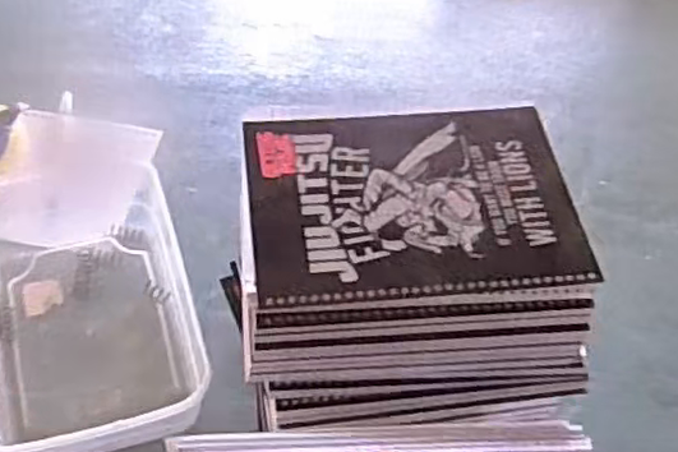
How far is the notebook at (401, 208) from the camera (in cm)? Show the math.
Edges: (249, 219), (570, 193)
Real span ≈ 19.6 cm
Span in pixels = √((570 - 249)² + (219 - 193)²) = 322 px
Focal length ≈ 820 px
Distance from the camera = focal length · real span / span in pixels = 820 · 19.6 / 322 = 49.9 cm
